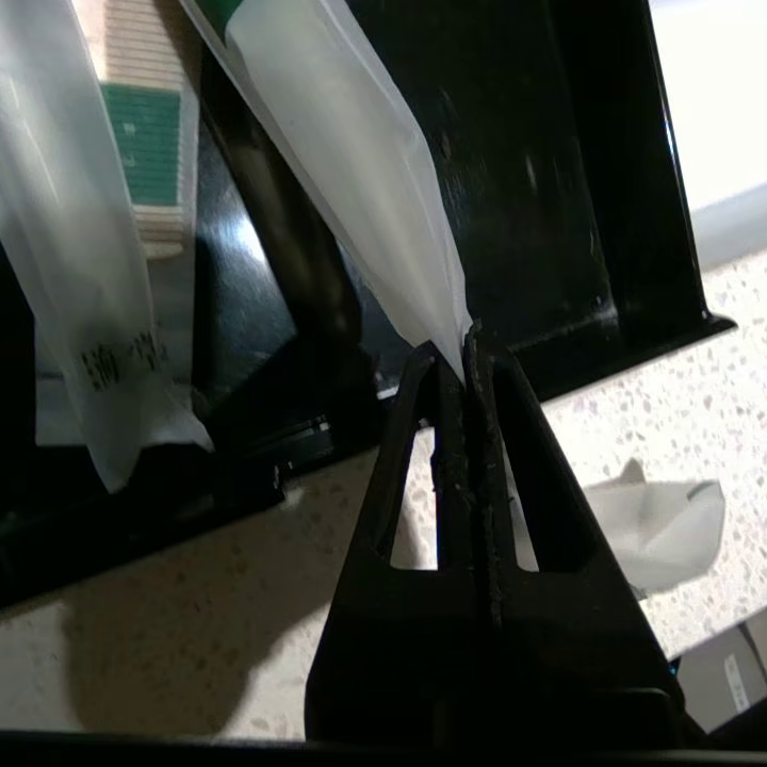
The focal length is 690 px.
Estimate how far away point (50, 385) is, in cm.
18.0
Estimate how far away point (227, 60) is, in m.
0.143
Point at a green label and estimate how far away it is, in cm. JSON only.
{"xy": [143, 108], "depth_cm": 17.3}
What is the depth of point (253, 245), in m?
0.192
